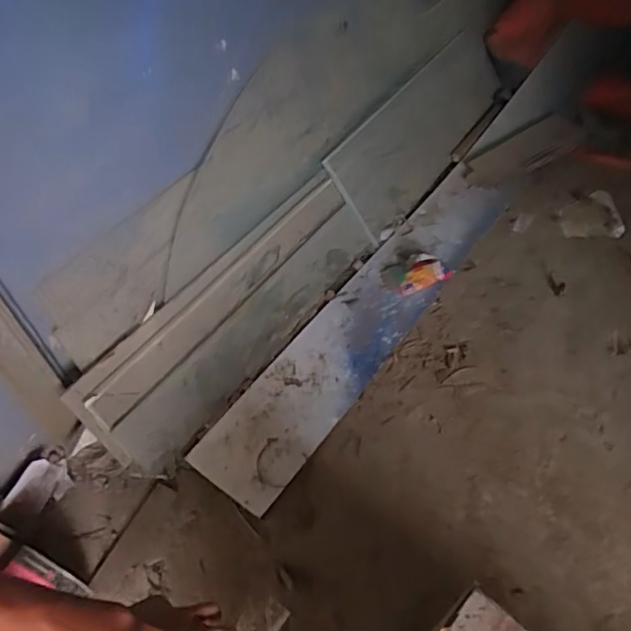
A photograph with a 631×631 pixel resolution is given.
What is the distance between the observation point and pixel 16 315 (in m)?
0.978

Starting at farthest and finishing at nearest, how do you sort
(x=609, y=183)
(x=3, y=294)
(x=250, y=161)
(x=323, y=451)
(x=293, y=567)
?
1. (x=609, y=183)
2. (x=250, y=161)
3. (x=323, y=451)
4. (x=293, y=567)
5. (x=3, y=294)

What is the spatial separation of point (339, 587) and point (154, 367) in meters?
0.580

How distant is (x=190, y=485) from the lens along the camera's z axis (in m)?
1.167

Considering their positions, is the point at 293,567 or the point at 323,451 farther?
the point at 323,451

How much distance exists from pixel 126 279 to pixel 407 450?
0.703 m

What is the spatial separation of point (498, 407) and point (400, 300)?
38.4cm

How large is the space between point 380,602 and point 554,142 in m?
1.484

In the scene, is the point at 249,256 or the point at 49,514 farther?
the point at 249,256

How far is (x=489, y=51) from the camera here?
2037mm

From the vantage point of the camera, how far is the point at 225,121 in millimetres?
1247

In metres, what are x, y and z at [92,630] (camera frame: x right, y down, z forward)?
(-0.171, 0.242, 0.422)

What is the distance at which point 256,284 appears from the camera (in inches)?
54.62

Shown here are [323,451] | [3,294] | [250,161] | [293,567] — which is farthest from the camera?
[250,161]

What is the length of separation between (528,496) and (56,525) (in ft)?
3.167

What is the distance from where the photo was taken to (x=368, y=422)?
49.06 inches

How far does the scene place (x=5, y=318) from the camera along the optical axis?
37.70 inches

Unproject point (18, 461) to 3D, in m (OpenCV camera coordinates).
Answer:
(-0.613, 0.302, 1.135)

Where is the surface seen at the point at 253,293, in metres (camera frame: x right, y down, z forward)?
(-0.155, -0.055, 1.383)

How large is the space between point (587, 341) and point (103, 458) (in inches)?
45.82

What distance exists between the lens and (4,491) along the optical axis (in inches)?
44.02

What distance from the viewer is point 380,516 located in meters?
1.121

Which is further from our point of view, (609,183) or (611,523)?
(609,183)
